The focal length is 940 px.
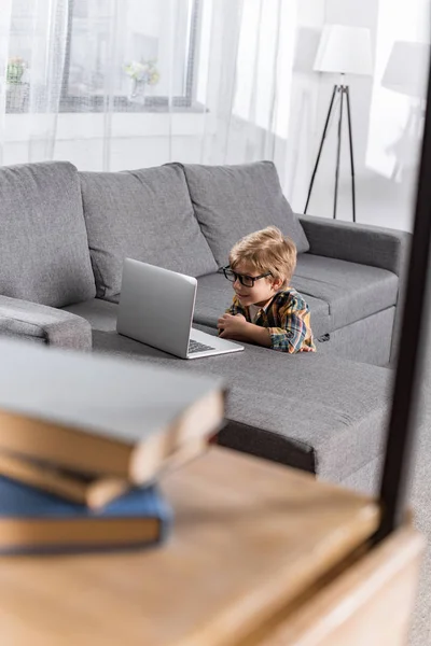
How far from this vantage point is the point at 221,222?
12.3 ft

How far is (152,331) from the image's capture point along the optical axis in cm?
263

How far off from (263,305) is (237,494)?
2.06m

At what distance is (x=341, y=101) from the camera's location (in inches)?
220

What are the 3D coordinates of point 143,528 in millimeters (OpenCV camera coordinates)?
(-48, 137, 628)

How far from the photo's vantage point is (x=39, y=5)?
370 cm

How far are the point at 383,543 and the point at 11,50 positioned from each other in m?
3.34

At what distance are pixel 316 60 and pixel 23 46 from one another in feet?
7.00

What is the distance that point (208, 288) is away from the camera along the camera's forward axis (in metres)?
3.43

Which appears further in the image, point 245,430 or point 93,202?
point 93,202

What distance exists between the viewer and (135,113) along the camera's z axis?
174 inches

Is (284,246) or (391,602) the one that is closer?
(391,602)

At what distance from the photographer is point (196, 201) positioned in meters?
3.73

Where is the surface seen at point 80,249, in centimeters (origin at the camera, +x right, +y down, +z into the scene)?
(-44, -24, 306)

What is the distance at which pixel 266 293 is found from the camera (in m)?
2.72

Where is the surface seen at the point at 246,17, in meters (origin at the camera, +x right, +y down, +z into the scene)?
(0.16, -1.60, 4.95)

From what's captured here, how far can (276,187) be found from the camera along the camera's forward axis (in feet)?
13.9

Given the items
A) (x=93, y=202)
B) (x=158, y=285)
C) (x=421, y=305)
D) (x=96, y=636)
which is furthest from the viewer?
(x=93, y=202)

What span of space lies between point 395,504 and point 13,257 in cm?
224

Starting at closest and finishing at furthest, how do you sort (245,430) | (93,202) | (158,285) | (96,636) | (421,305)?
(96,636), (421,305), (245,430), (158,285), (93,202)

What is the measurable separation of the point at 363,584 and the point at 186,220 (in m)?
3.01

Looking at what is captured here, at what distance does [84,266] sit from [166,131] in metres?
1.69

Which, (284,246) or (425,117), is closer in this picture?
(425,117)
